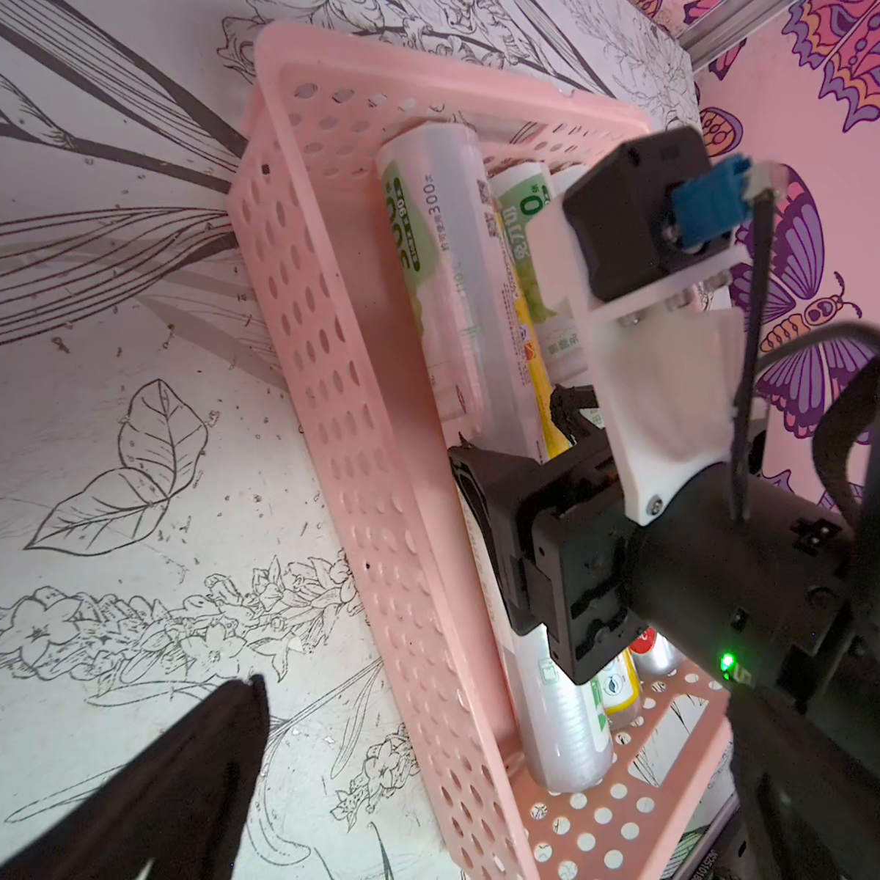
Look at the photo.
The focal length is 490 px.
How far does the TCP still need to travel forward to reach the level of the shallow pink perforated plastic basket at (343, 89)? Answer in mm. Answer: approximately 141 mm
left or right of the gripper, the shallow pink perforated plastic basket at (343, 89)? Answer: left
